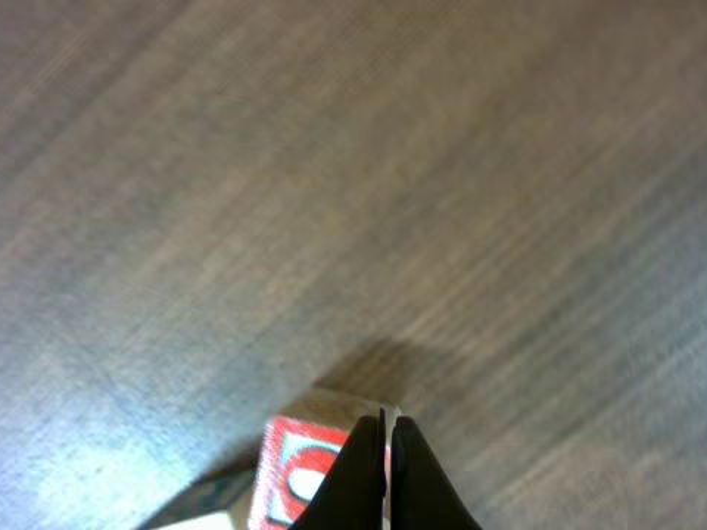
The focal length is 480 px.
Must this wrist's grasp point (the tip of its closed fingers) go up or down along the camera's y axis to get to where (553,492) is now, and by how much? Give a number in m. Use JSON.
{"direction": "down", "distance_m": 0.030}

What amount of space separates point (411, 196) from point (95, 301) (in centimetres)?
10.6

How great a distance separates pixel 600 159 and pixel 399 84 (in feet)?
0.201

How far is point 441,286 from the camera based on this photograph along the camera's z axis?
0.137 metres

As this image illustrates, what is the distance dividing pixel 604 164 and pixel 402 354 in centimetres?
7.9

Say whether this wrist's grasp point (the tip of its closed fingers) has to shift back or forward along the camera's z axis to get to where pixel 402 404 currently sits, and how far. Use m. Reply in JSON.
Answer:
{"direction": "forward", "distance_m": 0.045}

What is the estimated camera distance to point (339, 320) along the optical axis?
0.143m

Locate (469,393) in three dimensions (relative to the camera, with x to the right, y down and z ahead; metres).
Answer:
(0.034, 0.037, 0.136)

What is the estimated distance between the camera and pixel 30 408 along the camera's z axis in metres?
0.162

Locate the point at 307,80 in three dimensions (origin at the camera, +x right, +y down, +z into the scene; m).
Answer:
(-0.014, -0.056, 0.145)

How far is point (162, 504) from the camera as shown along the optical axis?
153 mm

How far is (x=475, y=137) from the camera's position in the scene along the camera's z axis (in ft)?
0.446

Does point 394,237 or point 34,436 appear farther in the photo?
point 34,436

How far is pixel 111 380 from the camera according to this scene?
156 millimetres

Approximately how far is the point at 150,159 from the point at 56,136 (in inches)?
1.35

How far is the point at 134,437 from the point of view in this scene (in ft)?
0.508

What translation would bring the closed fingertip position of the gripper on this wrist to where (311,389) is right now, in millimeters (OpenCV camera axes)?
(-19, 3, 50)

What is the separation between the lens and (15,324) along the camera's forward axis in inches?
6.42

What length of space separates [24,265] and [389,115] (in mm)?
128

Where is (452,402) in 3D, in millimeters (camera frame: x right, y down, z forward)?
(29, 40, 137)

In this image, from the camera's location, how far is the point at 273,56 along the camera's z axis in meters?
0.147

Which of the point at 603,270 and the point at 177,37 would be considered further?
the point at 177,37

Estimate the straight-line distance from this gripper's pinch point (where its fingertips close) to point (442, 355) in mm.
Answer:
48

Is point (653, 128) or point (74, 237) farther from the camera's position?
point (74, 237)
